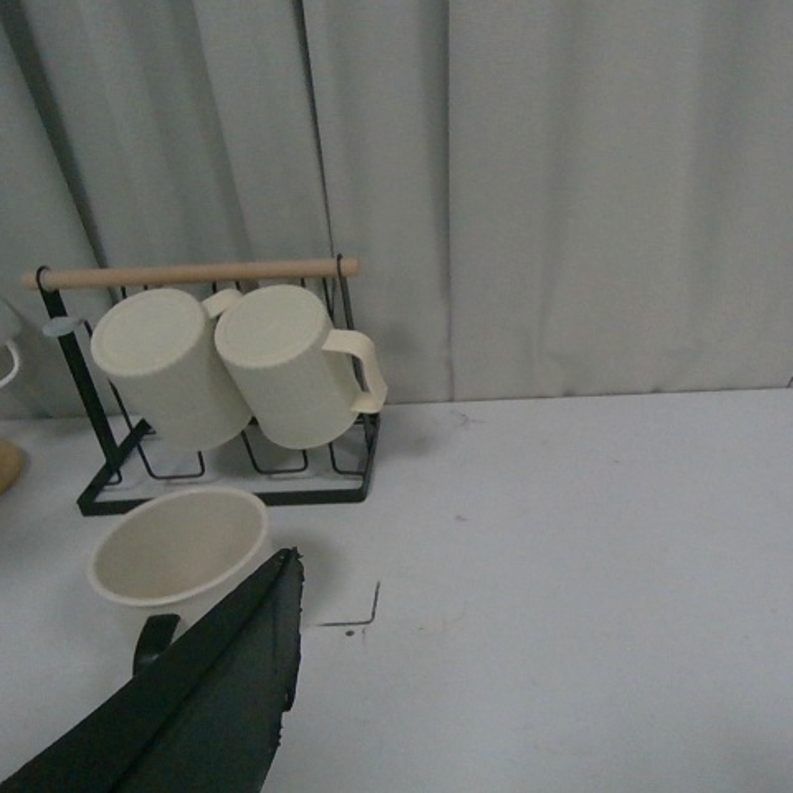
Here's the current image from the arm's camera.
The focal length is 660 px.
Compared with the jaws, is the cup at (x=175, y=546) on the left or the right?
left
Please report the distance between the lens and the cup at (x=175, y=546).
roughly 0.401 m
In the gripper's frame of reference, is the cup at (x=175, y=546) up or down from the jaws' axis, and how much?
down by 0.206 m
